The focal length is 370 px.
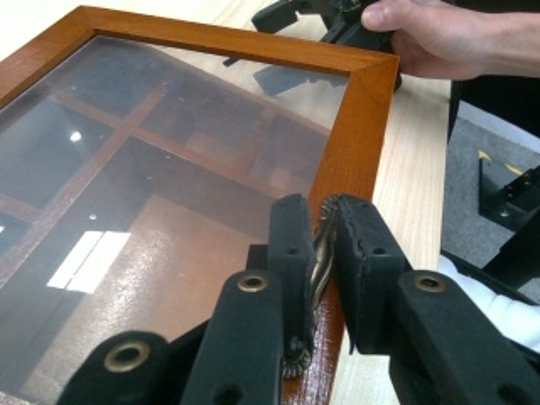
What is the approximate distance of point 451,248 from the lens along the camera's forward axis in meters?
1.23

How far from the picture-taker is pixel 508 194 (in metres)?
1.39

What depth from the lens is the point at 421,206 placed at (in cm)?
30.6

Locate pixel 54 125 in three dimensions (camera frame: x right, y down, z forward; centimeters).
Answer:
(-11.0, -3.9, 19.2)

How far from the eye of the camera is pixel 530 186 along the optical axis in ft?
4.28

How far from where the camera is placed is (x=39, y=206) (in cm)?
16.2

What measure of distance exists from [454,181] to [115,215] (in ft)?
4.88

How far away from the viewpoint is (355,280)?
0.08 m

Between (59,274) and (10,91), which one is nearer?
(59,274)

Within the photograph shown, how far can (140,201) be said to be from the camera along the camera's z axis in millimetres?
168

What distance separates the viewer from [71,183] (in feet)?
0.56

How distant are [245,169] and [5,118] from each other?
12.6 centimetres

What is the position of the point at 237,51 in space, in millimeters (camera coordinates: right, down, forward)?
(-20, -93, 226)

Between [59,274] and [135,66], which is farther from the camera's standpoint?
[135,66]

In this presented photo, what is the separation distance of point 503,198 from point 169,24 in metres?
1.53

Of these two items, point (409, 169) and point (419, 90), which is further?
point (419, 90)

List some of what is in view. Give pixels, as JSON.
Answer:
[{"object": "small brass clasp", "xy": [318, 247]}]

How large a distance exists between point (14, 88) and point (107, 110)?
49mm
